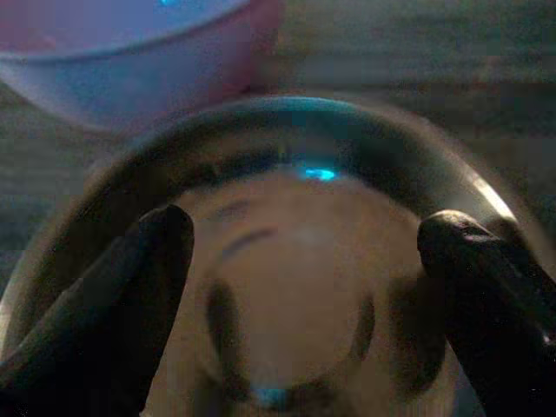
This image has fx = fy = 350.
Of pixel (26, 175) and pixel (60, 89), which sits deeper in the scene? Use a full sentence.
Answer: In terms of distance to the camera, between pixel (26, 175) and pixel (60, 89) the larger belongs to pixel (26, 175).
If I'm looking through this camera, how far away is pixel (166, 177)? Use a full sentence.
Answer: From the lens, pixel (166, 177) is about 12.7 centimetres away.
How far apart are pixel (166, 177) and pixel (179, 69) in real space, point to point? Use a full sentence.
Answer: Going straight from pixel (166, 177) to pixel (179, 69) covers 3.9 centimetres.
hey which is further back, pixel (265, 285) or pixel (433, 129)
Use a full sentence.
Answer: Given pixel (265, 285) and pixel (433, 129), the farther one from the lens is pixel (433, 129).
